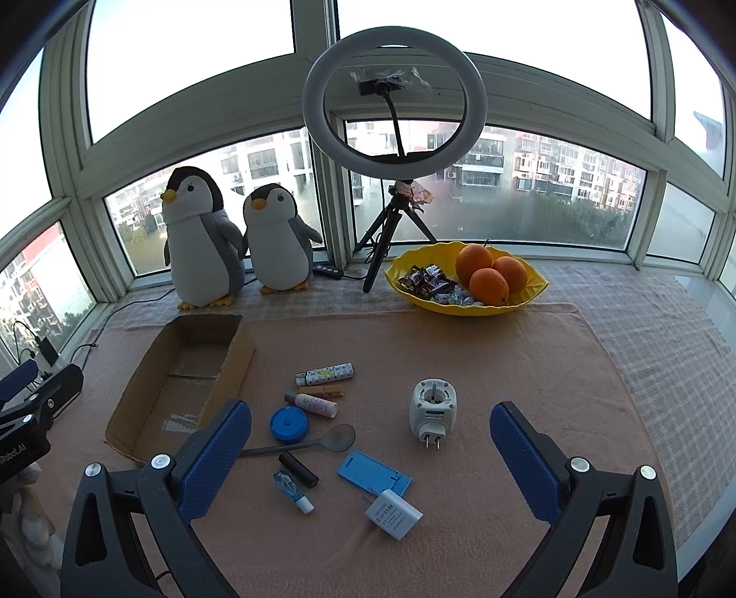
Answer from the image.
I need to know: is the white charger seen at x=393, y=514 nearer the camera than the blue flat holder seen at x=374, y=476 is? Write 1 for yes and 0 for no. 1
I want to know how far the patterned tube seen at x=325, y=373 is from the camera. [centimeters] Approximately 38.3 centimeters.
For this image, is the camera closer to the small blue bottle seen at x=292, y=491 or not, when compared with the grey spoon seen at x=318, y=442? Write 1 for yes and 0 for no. 1
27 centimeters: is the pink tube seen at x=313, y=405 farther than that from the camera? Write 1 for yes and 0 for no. 1
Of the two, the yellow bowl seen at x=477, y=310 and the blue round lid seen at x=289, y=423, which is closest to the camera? The blue round lid is closer to the camera.
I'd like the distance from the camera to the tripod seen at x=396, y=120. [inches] Approximately 13.4 inches.
